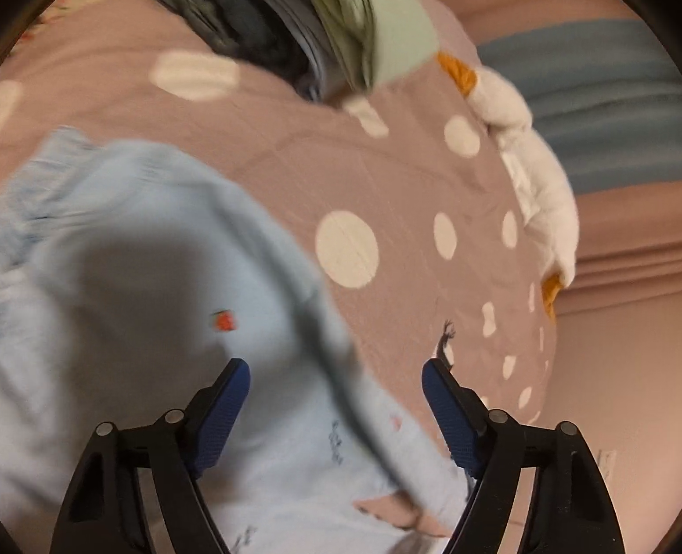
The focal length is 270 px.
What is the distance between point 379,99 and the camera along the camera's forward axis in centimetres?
30.3

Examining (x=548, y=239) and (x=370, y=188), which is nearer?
(x=370, y=188)

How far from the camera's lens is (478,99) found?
448 millimetres

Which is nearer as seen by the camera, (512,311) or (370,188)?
(370,188)

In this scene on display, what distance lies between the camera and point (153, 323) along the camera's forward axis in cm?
11.7

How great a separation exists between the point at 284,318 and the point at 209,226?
73 millimetres

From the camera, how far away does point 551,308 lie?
25.74 inches

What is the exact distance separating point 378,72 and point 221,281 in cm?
19.9

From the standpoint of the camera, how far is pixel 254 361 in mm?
153

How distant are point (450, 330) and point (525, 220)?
0.434 meters

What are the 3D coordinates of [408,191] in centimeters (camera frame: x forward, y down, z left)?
(30.9, -10.4, -8.1)

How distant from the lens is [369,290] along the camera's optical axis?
237 mm

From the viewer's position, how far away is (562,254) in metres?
0.554

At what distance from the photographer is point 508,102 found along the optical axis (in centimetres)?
43.8

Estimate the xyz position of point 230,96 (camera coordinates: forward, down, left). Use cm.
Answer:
(16.3, -14.1, 8.4)

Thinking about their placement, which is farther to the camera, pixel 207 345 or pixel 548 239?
pixel 548 239

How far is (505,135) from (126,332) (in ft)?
2.607

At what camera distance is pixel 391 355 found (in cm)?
24.6

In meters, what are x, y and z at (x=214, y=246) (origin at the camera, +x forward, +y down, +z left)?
(0.142, -0.018, 0.072)

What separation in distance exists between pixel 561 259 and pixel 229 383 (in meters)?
0.807

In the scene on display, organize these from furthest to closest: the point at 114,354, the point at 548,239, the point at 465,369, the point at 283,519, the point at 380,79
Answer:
1. the point at 548,239
2. the point at 465,369
3. the point at 380,79
4. the point at 283,519
5. the point at 114,354

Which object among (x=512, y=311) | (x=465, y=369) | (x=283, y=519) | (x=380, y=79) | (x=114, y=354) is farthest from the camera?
(x=512, y=311)

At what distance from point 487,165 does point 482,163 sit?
1.4 cm
